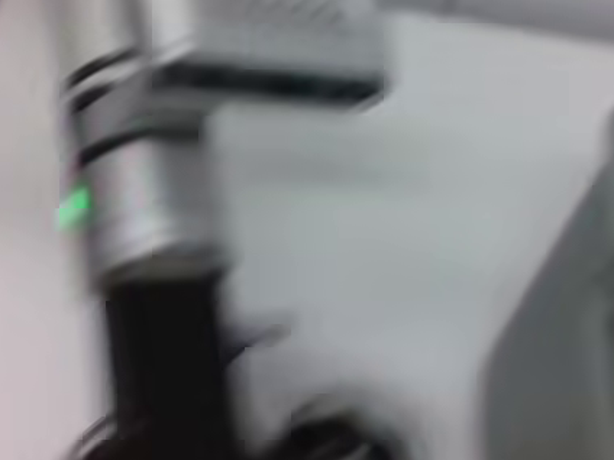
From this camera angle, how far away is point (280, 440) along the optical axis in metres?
0.416

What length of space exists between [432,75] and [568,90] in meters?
0.104

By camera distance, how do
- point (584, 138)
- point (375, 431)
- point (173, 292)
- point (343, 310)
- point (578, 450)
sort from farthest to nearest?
point (584, 138) > point (343, 310) > point (375, 431) > point (578, 450) > point (173, 292)

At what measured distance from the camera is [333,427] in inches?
16.91

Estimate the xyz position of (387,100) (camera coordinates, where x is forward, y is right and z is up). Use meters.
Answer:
(0.606, 0.056, 0.090)

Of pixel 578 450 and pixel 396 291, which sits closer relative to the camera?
pixel 578 450

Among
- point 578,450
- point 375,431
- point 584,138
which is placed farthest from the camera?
point 584,138

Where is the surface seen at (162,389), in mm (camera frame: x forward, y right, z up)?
(290, -46, -52)

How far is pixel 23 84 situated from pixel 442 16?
1.090 feet

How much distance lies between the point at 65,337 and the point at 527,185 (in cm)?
30.7

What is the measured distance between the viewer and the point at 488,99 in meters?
0.622

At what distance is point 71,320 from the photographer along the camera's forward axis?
480 mm

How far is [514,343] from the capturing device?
0.436 meters

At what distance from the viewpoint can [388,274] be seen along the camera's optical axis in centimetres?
52.5

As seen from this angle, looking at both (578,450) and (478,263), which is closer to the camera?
(578,450)

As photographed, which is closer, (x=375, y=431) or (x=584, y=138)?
(x=375, y=431)

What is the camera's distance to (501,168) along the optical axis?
0.586 metres

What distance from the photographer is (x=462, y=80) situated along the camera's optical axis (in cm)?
62.9

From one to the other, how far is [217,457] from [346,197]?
285 millimetres

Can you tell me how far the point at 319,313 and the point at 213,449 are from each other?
21.8 centimetres

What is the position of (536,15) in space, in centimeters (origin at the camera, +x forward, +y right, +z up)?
(70.3, 18.7, 17.5)

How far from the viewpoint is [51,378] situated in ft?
1.508

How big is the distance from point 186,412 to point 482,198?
0.328 meters
